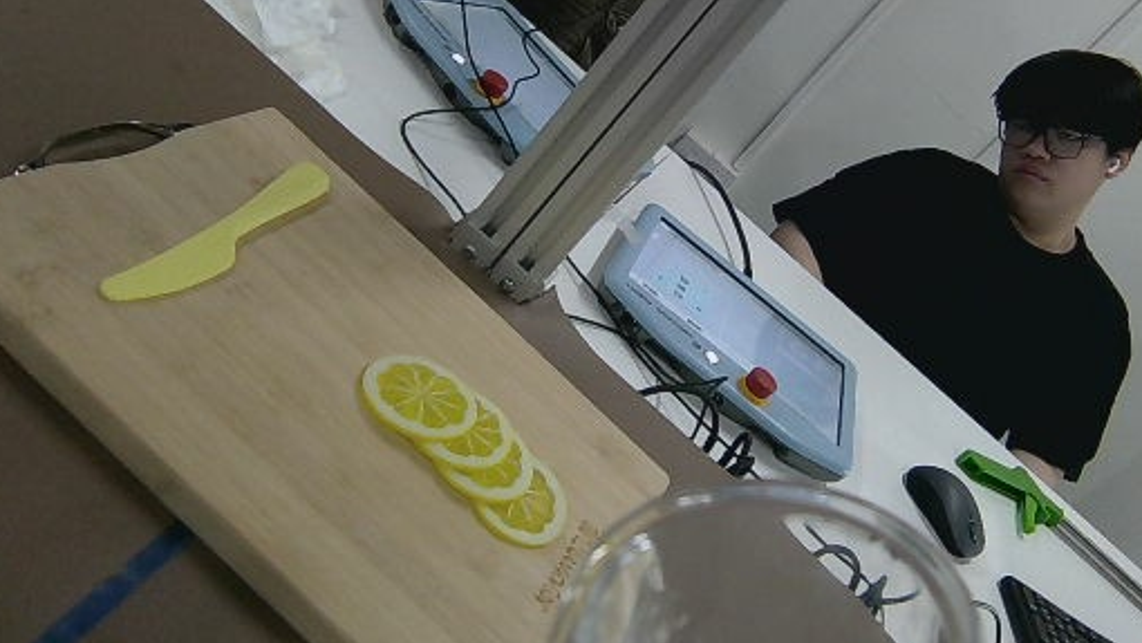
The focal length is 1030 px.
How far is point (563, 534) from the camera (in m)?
0.518
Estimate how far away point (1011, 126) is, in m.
1.560
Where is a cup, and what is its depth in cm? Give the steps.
Position in the image: (746, 614)
Endpoints: (558, 616), (972, 616)
Size in pixels = 972 - 558 = 414 px
Real size ≈ 5.1 cm
Depth = focal length × real size / size in pixels = 1030 × 5.1 / 414 = 12.7 cm
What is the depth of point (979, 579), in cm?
104.8
